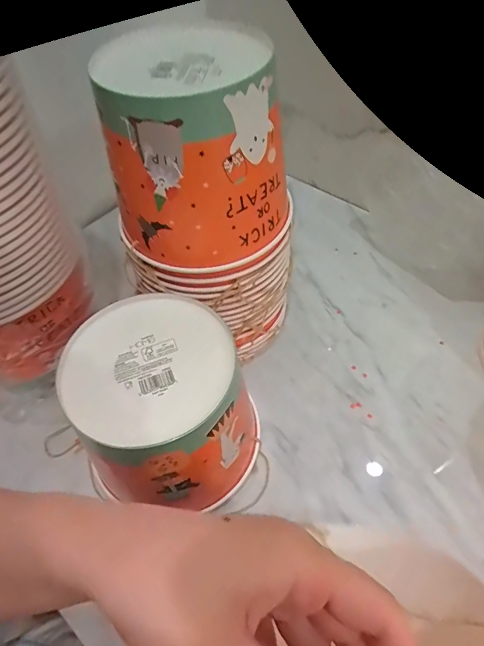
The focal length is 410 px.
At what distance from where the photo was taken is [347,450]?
403 millimetres

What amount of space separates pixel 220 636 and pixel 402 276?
1.555 feet

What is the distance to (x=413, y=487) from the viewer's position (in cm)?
38.1

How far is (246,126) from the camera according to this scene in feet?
0.903

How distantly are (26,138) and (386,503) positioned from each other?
0.419 metres

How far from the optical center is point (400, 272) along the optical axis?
1.757 ft

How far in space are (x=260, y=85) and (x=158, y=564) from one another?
27.4cm

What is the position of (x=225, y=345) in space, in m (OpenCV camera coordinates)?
(-0.012, 0.017, 0.303)

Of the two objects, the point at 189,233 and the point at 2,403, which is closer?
the point at 189,233

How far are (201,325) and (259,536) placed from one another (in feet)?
0.589

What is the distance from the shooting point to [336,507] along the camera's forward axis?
0.376 m

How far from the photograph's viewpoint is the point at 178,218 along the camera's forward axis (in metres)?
0.308

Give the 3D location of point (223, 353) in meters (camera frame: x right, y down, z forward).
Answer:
(-0.014, 0.022, 0.299)

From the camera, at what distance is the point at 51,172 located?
32.1cm

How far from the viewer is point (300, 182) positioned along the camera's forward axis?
0.652 meters

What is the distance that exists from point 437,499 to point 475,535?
38mm

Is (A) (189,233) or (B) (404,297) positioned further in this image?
(B) (404,297)

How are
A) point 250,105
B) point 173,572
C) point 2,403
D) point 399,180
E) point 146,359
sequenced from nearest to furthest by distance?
point 173,572, point 250,105, point 146,359, point 2,403, point 399,180

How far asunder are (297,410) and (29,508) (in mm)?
268

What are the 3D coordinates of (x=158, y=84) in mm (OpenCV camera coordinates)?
(-58, -166, 286)

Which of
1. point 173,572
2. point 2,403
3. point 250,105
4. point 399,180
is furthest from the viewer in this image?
point 399,180

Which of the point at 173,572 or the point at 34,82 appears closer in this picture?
the point at 173,572

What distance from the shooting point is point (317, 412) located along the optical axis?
0.423 meters
